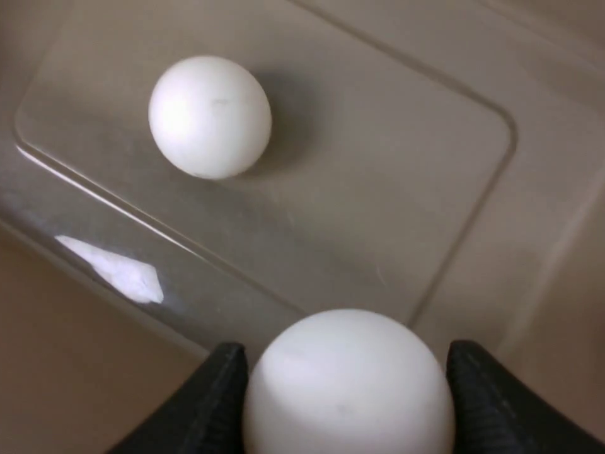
Q: How far does the point at <311, 32> lie from the point of view of this shot? Round it.
A: around 0.21 meters
Q: What depth would a depth sensor at the camera report for the point at <144, 385>? Round it.
A: around 0.18 meters
Q: From where this photo was taken, how far away is the point at <86, 414>? Round it.
A: around 0.16 meters
